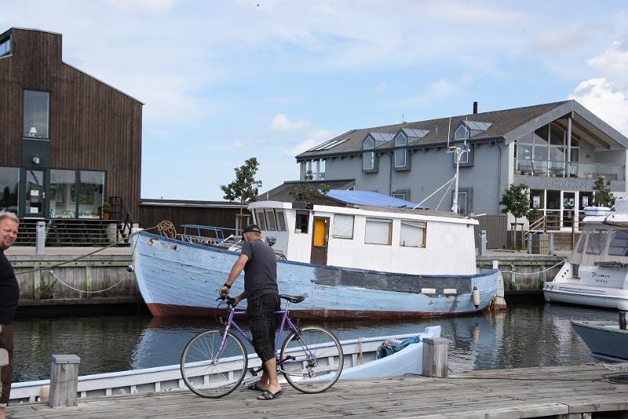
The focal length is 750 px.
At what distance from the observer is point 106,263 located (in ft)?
74.1

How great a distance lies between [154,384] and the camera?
33.2 feet

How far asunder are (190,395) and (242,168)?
2628cm

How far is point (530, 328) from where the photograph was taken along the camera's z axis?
22.7 m

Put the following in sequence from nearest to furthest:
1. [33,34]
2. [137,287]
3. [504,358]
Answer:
[504,358] → [137,287] → [33,34]

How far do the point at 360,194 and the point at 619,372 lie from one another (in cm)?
1580

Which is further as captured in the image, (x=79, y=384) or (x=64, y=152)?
(x=64, y=152)

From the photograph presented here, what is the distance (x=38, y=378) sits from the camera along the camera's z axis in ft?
45.1

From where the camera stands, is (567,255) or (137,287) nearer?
(137,287)

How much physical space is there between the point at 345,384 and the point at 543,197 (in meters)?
33.3

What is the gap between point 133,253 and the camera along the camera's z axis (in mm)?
20812

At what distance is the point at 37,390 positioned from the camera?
940 cm

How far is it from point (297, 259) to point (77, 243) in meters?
11.2

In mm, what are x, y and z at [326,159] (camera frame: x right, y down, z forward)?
(803, -3264, 49250)

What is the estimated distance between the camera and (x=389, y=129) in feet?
164

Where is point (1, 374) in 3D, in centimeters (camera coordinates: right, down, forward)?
(-263, 138, 627)

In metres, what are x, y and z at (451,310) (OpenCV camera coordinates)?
(4.45, 3.24, 24.09)

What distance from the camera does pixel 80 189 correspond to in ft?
101

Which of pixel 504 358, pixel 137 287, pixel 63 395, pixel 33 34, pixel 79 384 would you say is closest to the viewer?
pixel 63 395

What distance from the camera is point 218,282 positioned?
20.5 meters

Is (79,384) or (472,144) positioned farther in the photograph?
(472,144)

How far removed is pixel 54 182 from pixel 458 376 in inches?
963

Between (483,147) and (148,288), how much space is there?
23901 mm
